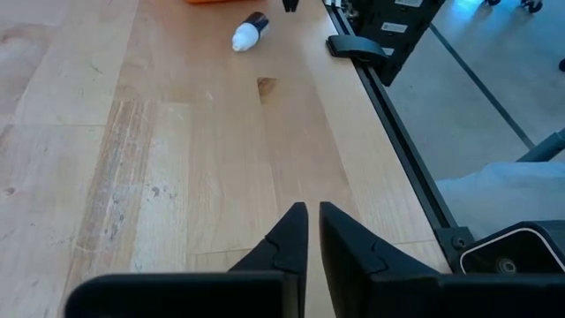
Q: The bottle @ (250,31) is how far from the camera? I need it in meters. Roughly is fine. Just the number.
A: 0.23
